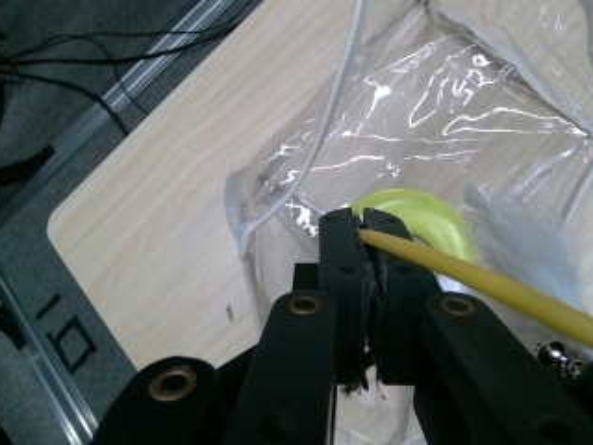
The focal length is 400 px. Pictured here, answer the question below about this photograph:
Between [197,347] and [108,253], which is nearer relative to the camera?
[197,347]

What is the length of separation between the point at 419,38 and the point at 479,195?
0.158 meters

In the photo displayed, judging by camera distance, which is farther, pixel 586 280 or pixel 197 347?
pixel 197 347

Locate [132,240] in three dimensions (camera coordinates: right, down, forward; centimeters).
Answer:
(-16.9, 1.8, 42.8)

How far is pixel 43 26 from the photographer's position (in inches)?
52.35

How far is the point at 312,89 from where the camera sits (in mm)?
396

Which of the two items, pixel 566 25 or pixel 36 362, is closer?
pixel 566 25

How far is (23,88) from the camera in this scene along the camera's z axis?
1.327 m

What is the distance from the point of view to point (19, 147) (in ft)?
4.270

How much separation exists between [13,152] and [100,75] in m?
0.373

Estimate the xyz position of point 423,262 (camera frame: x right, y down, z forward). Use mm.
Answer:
(29, 9, 89)

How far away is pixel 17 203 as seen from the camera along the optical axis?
1.271 meters

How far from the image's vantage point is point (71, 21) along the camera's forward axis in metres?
1.302

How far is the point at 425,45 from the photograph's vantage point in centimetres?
36.6

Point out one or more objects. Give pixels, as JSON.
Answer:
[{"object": "thin yellow stick", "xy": [525, 303]}]

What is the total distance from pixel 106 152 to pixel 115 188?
0.865 m

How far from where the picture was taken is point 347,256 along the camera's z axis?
0.093m

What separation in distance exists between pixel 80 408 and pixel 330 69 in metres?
1.163
